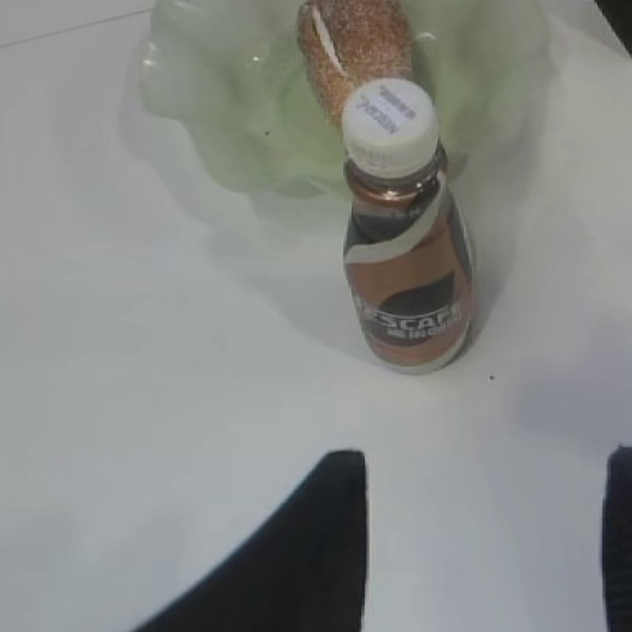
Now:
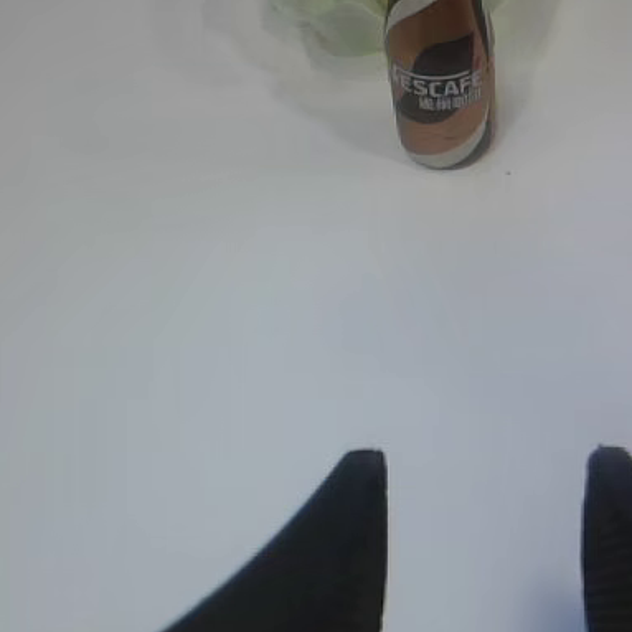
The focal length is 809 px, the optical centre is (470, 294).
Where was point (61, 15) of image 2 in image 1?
out of view
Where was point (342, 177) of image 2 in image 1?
[297, 383]
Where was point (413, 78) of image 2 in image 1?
[380, 314]
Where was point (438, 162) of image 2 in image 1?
[411, 370]
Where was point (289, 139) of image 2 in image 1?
[232, 325]
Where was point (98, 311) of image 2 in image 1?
[12, 590]
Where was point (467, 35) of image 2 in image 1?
[446, 276]
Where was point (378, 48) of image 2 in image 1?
[334, 190]
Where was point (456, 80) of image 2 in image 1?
[432, 316]
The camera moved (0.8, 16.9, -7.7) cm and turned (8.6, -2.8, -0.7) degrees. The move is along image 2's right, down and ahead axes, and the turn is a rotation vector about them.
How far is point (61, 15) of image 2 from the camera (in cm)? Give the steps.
In image 1: out of view, so can't triangulate
Depth ≈ 57.3 cm
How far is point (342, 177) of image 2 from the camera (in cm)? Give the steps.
In image 1: (297, 383)
Lens distortion: small
With the camera's turn undone = (297, 383) rotated by (-8.6, 2.8, 0.7) degrees = (332, 506)
Parallax in y = 506 - 177 = 329 px
Pixels from centre = 506 - 294 = 212 px
Depth = (focal length × move down - pixels from centre × move ahead) / parallax = (809 × 16.9 - 212 × (-7.7)) / 329 = (13672.1 - (-1632.4)) / 329 = 15304.5 / 329 = 46.5 cm
